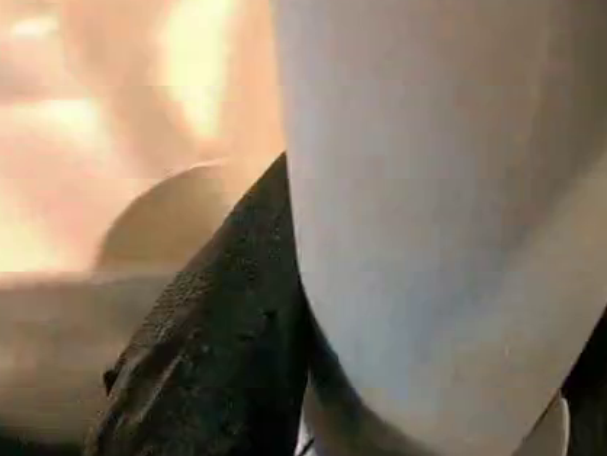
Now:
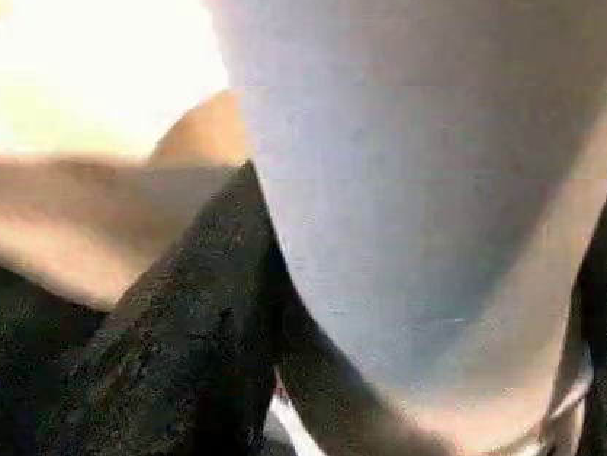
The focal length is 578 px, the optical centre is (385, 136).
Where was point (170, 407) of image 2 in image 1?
on the gripper
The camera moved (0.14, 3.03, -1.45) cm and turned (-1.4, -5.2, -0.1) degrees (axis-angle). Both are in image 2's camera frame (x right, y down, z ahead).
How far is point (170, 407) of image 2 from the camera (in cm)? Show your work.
Same point in image 1: it moves with the camera, so can't triangulate
Depth: about 6.0 cm
